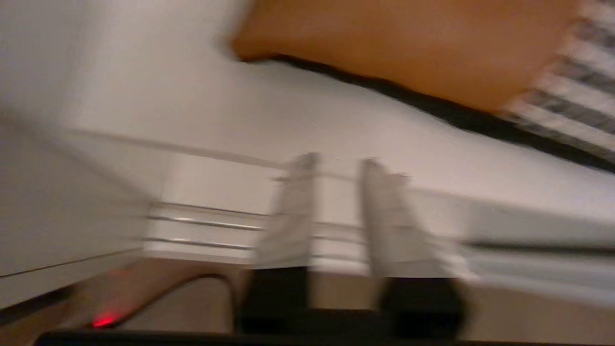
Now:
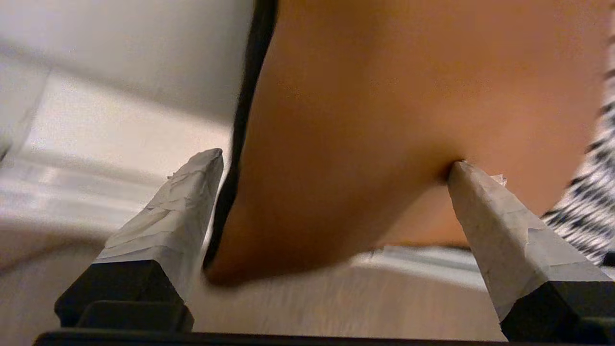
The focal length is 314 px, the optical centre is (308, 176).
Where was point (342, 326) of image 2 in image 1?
out of view
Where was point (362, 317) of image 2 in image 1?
out of view
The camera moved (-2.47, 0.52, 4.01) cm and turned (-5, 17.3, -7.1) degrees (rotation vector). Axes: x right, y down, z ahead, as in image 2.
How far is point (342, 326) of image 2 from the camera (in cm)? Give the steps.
Match in image 1: out of view, so can't triangulate
Depth by eye ≈ 89.6 cm
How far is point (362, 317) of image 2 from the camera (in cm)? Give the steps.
Match in image 1: out of view, so can't triangulate
Depth by eye ≈ 94.7 cm
